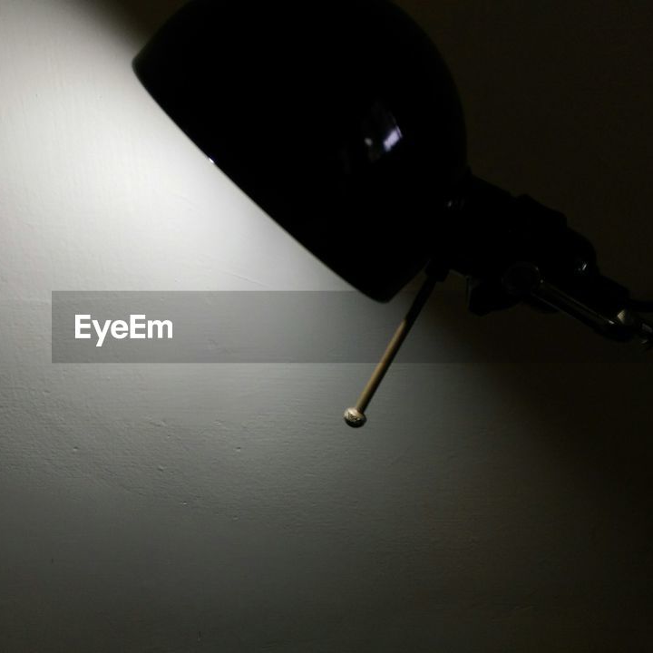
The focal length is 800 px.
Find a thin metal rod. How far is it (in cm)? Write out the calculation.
Pixel: (390, 355)
Edges: (349, 425), (433, 276)
Size in the image = √((433 − 349)² + (425 − 276)²) = 171 px
Actual size ≈ 7.0 cm
Depth = focal length × actual size ÷ size in the image = 800 × 7.0 ÷ 171 = 32.7 cm
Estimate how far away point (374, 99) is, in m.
0.272
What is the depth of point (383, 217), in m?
0.280
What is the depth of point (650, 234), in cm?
46.8
